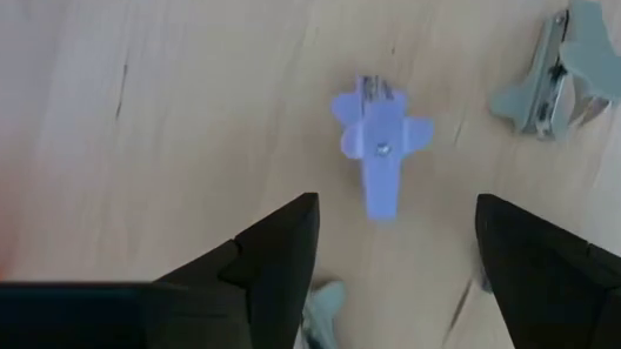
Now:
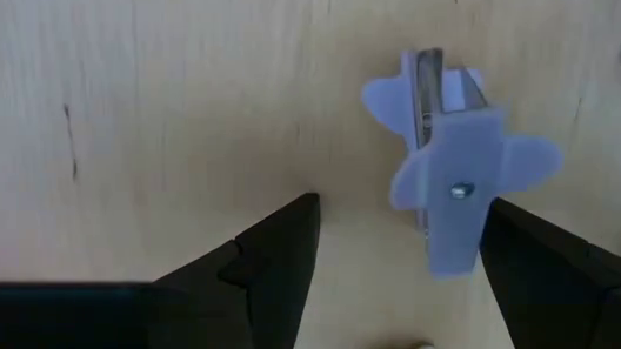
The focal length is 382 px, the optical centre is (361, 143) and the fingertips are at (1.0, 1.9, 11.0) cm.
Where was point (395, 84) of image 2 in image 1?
[353, 96]
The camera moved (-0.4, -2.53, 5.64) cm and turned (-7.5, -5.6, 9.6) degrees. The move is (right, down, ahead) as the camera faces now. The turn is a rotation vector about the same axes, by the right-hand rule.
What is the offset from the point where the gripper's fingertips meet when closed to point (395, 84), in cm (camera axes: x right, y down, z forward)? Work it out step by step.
Same point in image 1: (353, 96)
Lens distortion: small
With the camera's turn undone = (353, 96) rotated by (7.5, 5.6, -9.6) degrees = (378, 43)
Parallax in y = 43 - 84 = -41 px
Pixels from centre = 43 - 143 = -100 px
Depth = (focal length · move down - pixels from centre · move ahead) / parallax = (382 · (-2.53) - (-100) · 5.64) / (-41) = (-966.46 - (-564)) / (-41) = -402.46 / (-41) = 9.8 cm
Right of the camera = (x - centre x) · depth / focal length = (395 - 361) · 9.8 / 382 = 0.9 cm
Down from the camera = (y - centre y) · depth / focal length = (84 - 143) · 9.8 / 382 = -1.5 cm
Offset = (right, down, depth) - fingertips = (0.9, -1.5, 9.8) - (1.0, 1.9, 11.0) = (-0.1, -3.4, -1.2) cm
Would closing now pinch that exact spot? no
